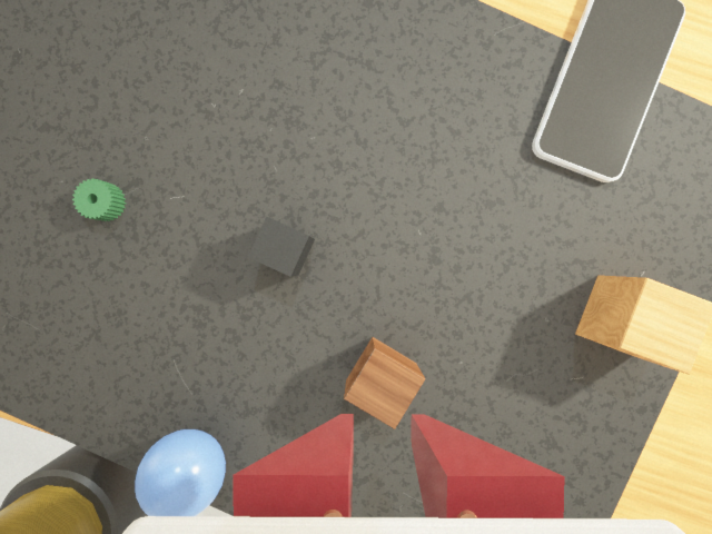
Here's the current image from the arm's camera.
(1) Estimate how far from the lens the cube at pixel <646, 320> is.
Solution: 23.3 cm.
(2) How far would I have to move to get from the ball at pixel <180, 474> to the gear at pixel <99, 200> in a straight line?
Solution: 19.8 cm.
(3) I need to know: is the phone at pixel <607, 85> nearer the camera than the ball at pixel <180, 474> is? (yes/no)
Solution: No.
(4) For the surface at <505, 264> and the block at pixel <383, 383>, which is farther from the camera?
Solution: The surface at <505, 264>.
(5) Find the distance between the gear at pixel <99, 200> and the camera.
Solution: 26.7 cm.
(6) what is distance between the phone at pixel <607, 85> and the block at pixel <383, 383>
Solution: 27.2 cm.
